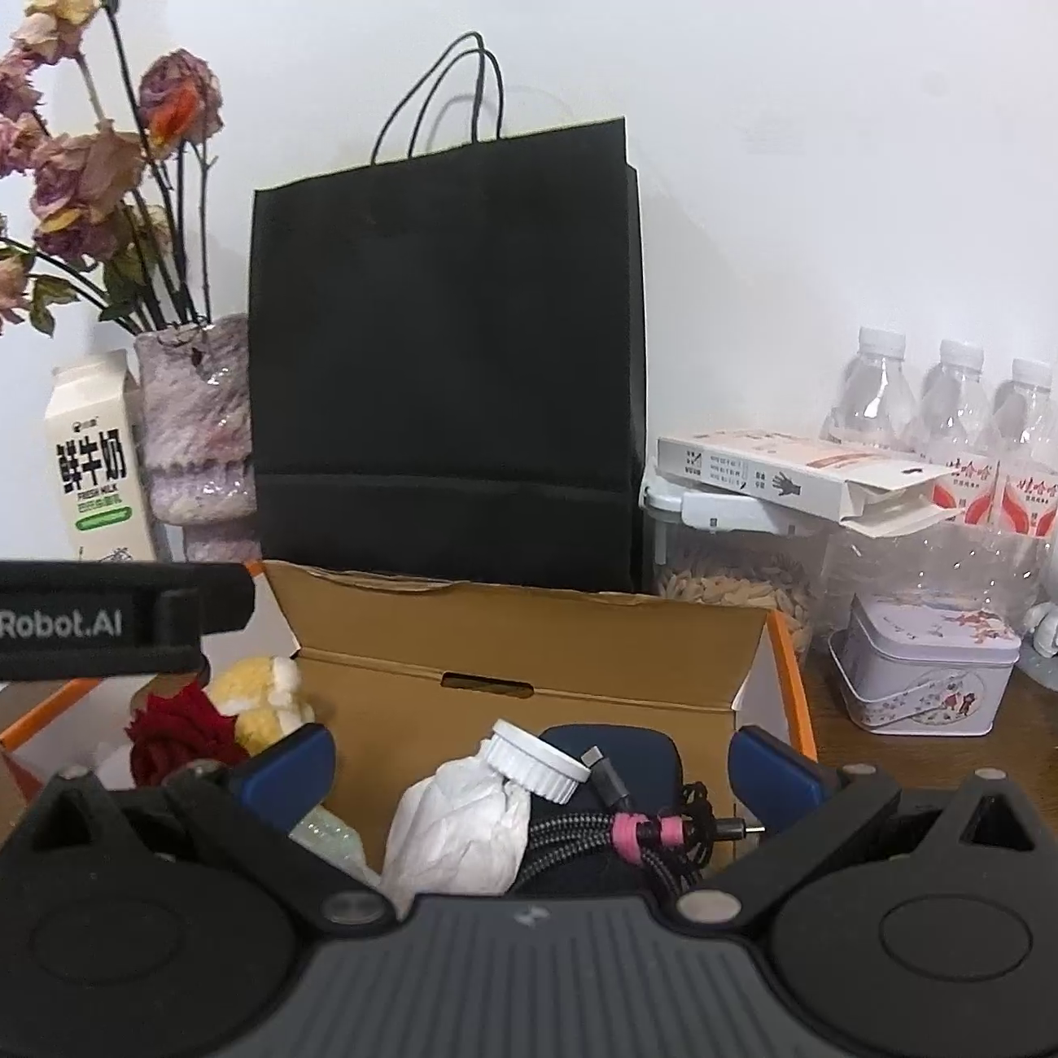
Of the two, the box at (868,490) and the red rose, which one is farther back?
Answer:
the box
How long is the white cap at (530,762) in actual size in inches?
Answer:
1.5 inches
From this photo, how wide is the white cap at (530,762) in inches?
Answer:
0.7 inches
